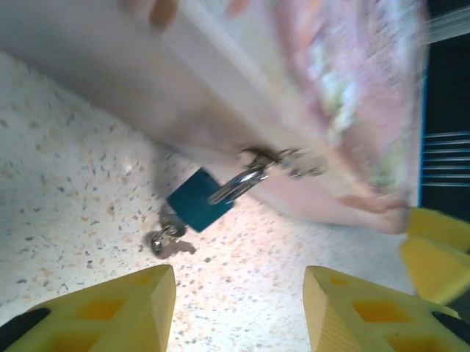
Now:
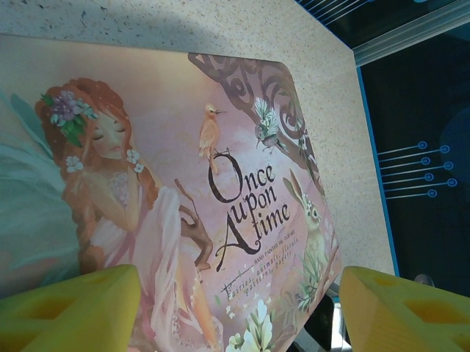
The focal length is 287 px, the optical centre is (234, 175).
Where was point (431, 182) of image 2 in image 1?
out of view
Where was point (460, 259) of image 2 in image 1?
out of view
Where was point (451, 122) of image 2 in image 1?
out of view
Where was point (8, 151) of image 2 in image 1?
out of view
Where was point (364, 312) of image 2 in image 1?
on the gripper
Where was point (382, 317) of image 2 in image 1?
on the gripper
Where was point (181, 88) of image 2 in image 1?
out of view
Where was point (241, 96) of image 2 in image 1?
out of view
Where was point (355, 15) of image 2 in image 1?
out of view
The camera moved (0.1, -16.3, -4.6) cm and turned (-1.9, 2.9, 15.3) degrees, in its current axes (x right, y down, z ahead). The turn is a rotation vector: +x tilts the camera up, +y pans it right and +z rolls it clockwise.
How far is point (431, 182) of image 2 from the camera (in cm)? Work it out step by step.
Same point in image 1: out of view, so can't triangulate
Depth ≈ 63.6 cm
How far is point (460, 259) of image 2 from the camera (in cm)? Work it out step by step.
Same point in image 1: out of view, so can't triangulate
Depth ≈ 60.2 cm
